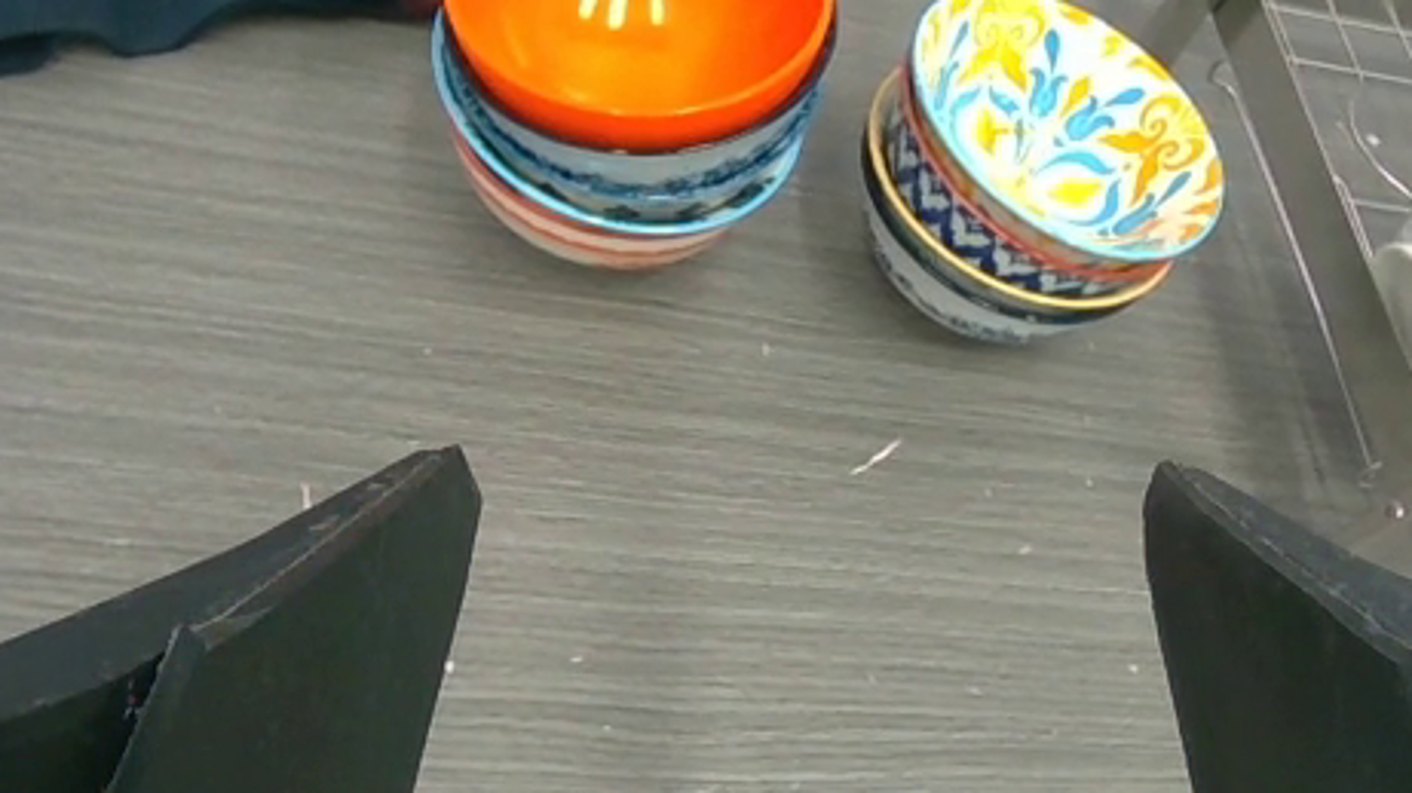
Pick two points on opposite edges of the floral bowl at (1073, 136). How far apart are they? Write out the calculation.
Physical size ≈ 11.9 cm
Edges: (922, 22), (1203, 239)
Size in pixels = √((1203 - 922)² + (239 - 22)²) = 355 px
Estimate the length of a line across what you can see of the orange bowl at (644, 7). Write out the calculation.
Physical size ≈ 11.1 cm
Edges: (445, 7), (831, 7)
Size in pixels = 831 - 445 = 386 px
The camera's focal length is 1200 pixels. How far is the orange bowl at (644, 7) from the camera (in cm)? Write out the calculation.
Depth = focal length × physical size / size in pixels = 1200 × 11.1 / 386 = 34.5 cm
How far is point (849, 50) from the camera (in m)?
0.534
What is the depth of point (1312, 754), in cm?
10.0
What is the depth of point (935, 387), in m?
0.449
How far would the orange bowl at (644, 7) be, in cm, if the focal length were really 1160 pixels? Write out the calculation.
Depth = focal length × physical size / size in pixels = 1160 × 11.1 / 386 = 33.4 cm
